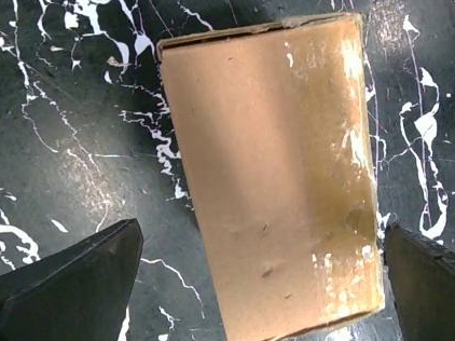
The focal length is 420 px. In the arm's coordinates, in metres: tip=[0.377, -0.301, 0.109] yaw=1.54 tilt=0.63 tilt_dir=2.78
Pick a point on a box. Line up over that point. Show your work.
Box: pixel (267, 105)
Spot straight below the gripper: (260, 229)
Gap right in the picture ≈ 0.000 m
Gap up in the picture ≈ 0.045 m
Picture right, in the arm's axes = (cos(yaw), sin(yaw)) = (cos(1.54), sin(1.54)) = (0.031, 1.000)
Picture up, in the arm's axes = (-sin(yaw), cos(yaw)) = (-1.000, 0.031)
Move = gap right * picture right + gap up * picture up = 0.000 * (0.031, 1.000) + 0.045 * (-1.000, 0.031) = (-0.045, 0.001) m
Target = tip + move = (0.377, -0.301) + (-0.045, 0.001) = (0.332, -0.300) m
Distance to move = sqrt((-0.045)^2 + 0.001^2) = 0.045 m
Lined up to begin with (within 0.02 m)? 0.045 >= 0.02, so no
